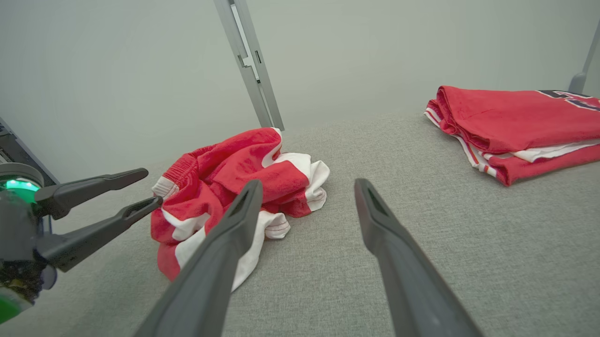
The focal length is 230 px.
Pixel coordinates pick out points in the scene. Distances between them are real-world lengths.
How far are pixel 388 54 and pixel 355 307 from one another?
68.3 cm

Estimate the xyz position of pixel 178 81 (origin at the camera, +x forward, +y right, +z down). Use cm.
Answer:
(73.7, -38.9, -27.7)

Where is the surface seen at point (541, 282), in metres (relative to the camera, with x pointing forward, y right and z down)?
(0.153, 0.170, 0.081)

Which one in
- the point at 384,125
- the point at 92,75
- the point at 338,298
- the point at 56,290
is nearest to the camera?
the point at 338,298

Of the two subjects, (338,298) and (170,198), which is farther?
(170,198)

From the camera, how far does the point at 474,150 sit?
10.56 inches

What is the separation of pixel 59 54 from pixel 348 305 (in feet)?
3.53

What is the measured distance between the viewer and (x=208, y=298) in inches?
2.38

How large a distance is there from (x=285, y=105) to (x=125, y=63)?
1.714 ft

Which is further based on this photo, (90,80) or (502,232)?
(90,80)

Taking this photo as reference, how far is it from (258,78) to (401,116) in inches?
18.85

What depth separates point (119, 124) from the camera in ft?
2.74

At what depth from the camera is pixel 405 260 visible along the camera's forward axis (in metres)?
0.07

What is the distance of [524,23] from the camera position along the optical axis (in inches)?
23.06

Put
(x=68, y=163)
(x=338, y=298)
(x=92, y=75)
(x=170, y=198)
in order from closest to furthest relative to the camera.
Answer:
1. (x=338, y=298)
2. (x=170, y=198)
3. (x=92, y=75)
4. (x=68, y=163)

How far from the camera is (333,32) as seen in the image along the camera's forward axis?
2.092ft

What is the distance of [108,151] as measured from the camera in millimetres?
908

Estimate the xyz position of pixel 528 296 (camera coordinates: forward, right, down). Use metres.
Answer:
(0.150, 0.157, 0.088)

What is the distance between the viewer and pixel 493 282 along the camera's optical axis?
0.531ft

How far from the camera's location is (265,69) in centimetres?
70.4

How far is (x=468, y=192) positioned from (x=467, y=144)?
83 millimetres

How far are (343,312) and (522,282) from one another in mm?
129

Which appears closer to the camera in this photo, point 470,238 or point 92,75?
point 470,238
